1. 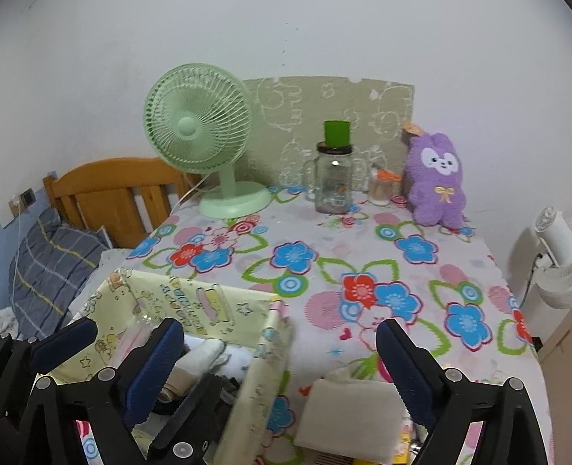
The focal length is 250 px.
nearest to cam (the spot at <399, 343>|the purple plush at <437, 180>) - the spot at <399, 343>
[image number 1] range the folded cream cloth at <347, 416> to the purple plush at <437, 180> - 18.1 inches
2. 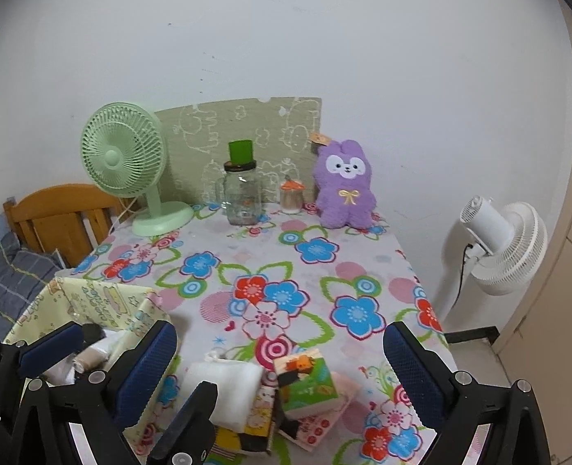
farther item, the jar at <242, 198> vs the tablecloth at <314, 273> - the jar
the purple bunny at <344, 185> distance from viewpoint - 21.0 inches
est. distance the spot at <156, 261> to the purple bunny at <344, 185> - 16.5 inches
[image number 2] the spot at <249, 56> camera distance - 20.0 inches
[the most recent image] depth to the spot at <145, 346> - 3.1 inches
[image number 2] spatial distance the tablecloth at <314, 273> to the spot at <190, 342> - 8.9 inches
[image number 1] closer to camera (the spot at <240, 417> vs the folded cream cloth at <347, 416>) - the spot at <240, 417>
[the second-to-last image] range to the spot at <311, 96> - 20.8 inches
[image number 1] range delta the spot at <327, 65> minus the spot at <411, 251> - 3.2 inches
